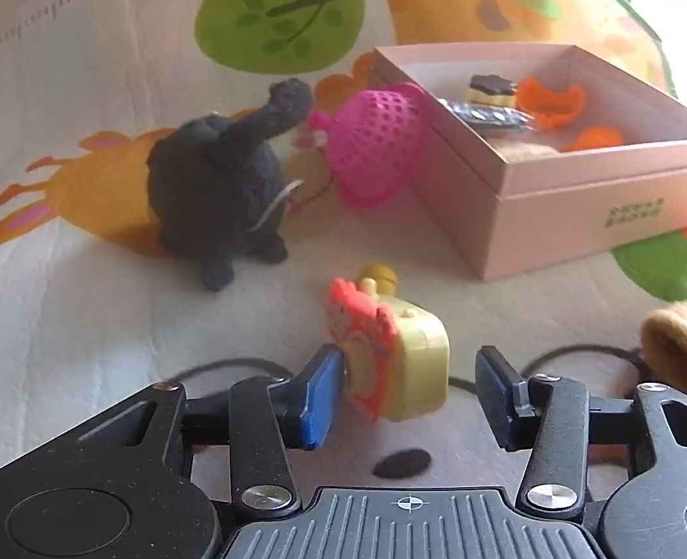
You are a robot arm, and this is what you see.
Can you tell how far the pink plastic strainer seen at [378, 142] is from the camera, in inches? 9.9 inches or so.
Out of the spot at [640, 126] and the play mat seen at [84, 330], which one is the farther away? The spot at [640, 126].
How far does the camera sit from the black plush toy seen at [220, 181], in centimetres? Estimated at 21.6 centimetres.
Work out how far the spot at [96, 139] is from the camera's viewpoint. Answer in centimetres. It's about 38.3 centimetres away.
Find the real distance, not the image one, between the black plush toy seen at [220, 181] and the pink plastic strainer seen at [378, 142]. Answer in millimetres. My estimate is 88 millimetres.
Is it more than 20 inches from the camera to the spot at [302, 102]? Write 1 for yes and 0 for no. 0
